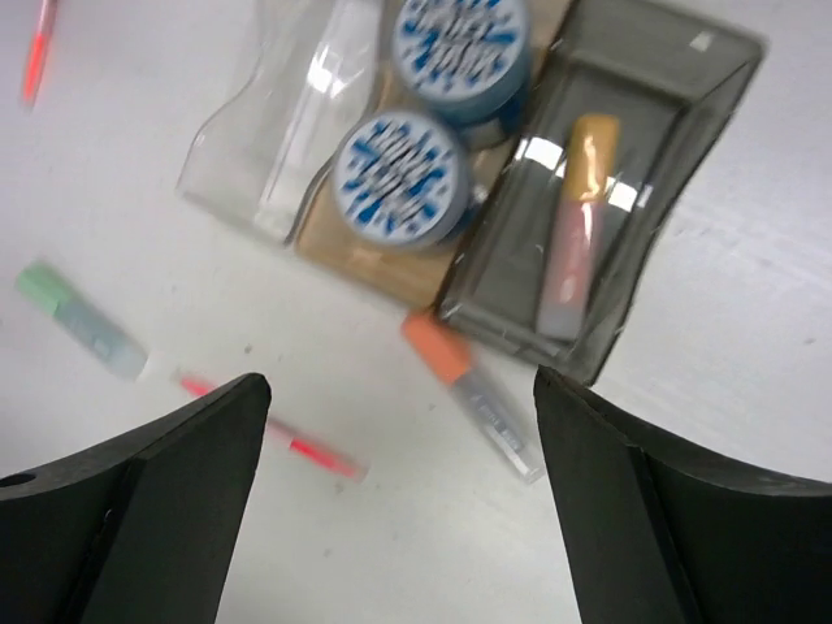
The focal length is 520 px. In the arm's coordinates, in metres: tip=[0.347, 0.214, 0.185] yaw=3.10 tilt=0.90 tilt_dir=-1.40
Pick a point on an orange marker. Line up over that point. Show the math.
Orange marker: at (443, 350)
Spot straight below the gripper: (479, 347)
Error right in the picture ~ -0.018 m
Error up in the picture ~ -0.001 m
Picture right, in the arm's axes = (cos(yaw), sin(yaw)) = (cos(3.10), sin(3.10)) = (-0.999, 0.042)
Picture up, in the arm's axes = (-sin(yaw), cos(yaw)) = (-0.042, -0.999)
Move = error right * picture right + error up * picture up = -0.018 * (-0.999, 0.042) + (-0.001) * (-0.042, -0.999) = (0.018, 0.000) m
Target = tip + move = (0.347, 0.214) + (0.018, 0.000) = (0.365, 0.214) m
Distance to move = sqrt(0.018**2 + 0.000**2) = 0.018 m
Lined up already (within 0.02 m)? 0.018 < 0.02, so yes
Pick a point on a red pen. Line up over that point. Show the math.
Red pen: at (42, 38)
Spot straight below the gripper: (479, 347)
Error right in the picture ~ -0.314 m
Error up in the picture ~ 0.223 m
Picture right, in the arm's axes = (cos(yaw), sin(yaw)) = (cos(3.10), sin(3.10)) = (-0.999, 0.042)
Picture up, in the arm's axes = (-sin(yaw), cos(yaw)) = (-0.042, -0.999)
Move = error right * picture right + error up * picture up = -0.314 * (-0.999, 0.042) + 0.223 * (-0.042, -0.999) = (0.304, -0.236) m
Target = tip + move = (0.347, 0.214) + (0.304, -0.236) = (0.651, -0.022) m
Distance to move = sqrt(0.304**2 + (-0.236)**2) = 0.385 m
Lined up already (within 0.02 m)? 0.385 >= 0.02, so no
